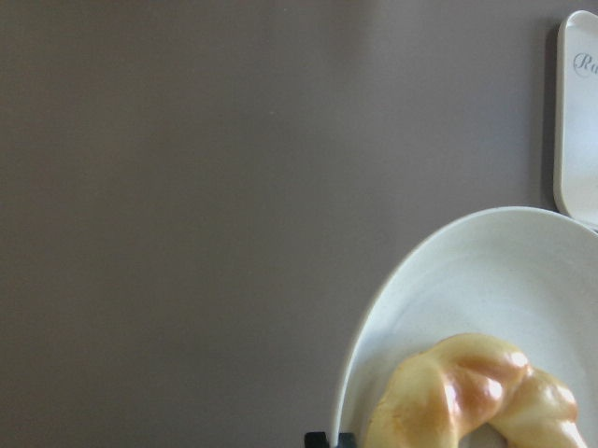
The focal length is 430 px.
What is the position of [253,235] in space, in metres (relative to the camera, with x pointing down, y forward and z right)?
(0.006, 0.300, -0.032)

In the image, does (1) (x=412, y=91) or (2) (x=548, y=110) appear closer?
(1) (x=412, y=91)

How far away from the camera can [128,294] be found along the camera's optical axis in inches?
10.53

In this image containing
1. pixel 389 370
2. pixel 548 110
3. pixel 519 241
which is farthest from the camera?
pixel 548 110

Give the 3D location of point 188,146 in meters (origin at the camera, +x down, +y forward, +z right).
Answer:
(-0.054, 0.292, -0.075)

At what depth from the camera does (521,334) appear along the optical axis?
214 mm

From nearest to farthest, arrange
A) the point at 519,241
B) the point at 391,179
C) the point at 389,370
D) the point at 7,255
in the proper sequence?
the point at 389,370 < the point at 519,241 < the point at 7,255 < the point at 391,179

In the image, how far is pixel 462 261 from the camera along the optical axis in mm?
211

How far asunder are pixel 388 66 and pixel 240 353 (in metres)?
0.252

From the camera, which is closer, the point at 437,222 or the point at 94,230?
the point at 94,230

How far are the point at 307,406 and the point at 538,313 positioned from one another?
16.1 centimetres

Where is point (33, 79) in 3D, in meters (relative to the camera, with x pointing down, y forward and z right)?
(-0.090, 0.264, -0.162)

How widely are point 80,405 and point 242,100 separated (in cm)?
22.0

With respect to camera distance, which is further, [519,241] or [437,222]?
[437,222]

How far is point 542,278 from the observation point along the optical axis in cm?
21.5

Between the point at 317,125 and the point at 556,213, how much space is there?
0.805ft

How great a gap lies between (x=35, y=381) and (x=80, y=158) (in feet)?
0.435

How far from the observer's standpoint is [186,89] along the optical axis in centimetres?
29.6

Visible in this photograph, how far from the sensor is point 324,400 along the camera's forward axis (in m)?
0.303

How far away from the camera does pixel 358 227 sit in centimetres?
32.9

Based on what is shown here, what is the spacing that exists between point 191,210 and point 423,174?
0.621 feet

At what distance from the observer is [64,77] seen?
270 millimetres

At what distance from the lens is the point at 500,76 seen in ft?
1.308
